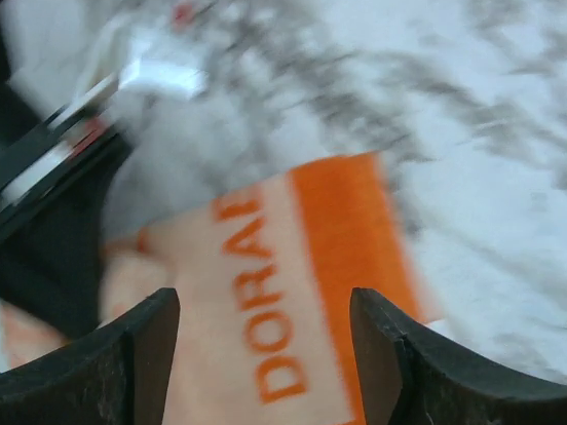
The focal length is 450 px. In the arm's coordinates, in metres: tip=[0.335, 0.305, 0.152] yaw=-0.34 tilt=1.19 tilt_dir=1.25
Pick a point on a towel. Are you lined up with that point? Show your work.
Towel: at (265, 255)
Where the gripper would land if lowered straight down: (283, 332)
Offset right in the image ≈ -0.010 m
Offset up in the image ≈ 0.045 m
Image right, in the arm's axes = (cos(yaw), sin(yaw)) = (cos(-0.34), sin(-0.34)) = (0.943, -0.333)
Image up, in the arm's axes = (-sin(yaw), cos(yaw)) = (0.333, 0.943)
Move = offset right × image right + offset up × image up = -0.010 × (0.943, -0.333) + 0.045 × (0.333, 0.943) = (0.006, 0.046) m
Target = tip + move = (0.335, 0.305) + (0.006, 0.046) = (0.341, 0.351) m
Distance to move = √(0.006² + 0.046²) = 0.046 m
Lined up (within 0.02 m)? 0.046 ≥ 0.02, so no
